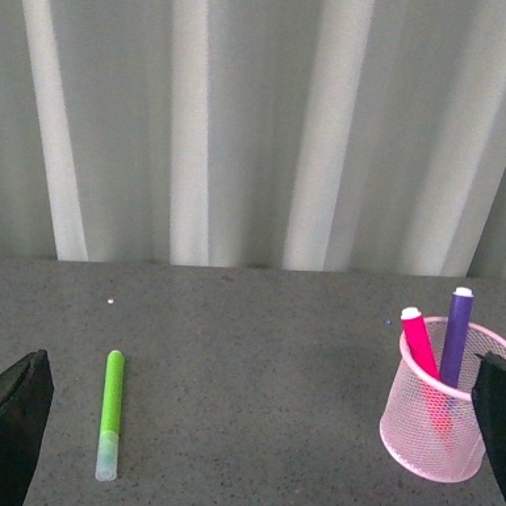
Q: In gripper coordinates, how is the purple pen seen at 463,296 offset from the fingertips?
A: 18.3 centimetres right, 14.9 centimetres down, 25.2 centimetres forward.
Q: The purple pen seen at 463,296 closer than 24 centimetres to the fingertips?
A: No.
